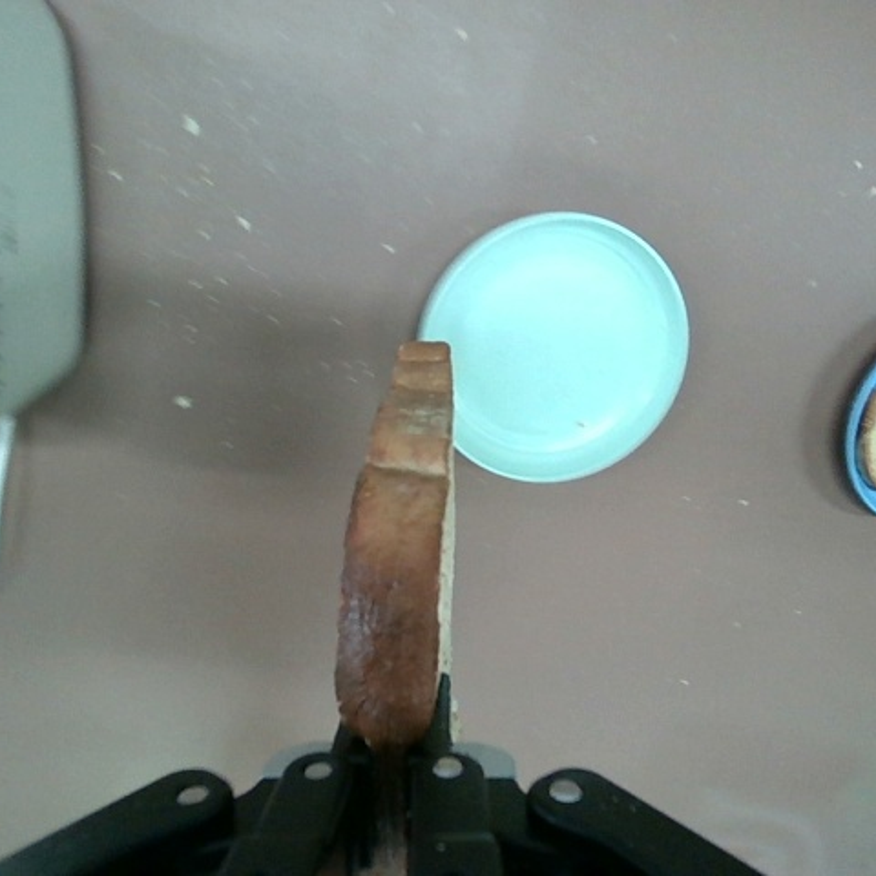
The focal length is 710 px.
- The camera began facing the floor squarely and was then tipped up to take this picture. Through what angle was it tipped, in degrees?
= 22
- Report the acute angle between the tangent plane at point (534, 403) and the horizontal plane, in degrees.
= 2
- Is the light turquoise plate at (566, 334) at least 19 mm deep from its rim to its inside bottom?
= Nope.
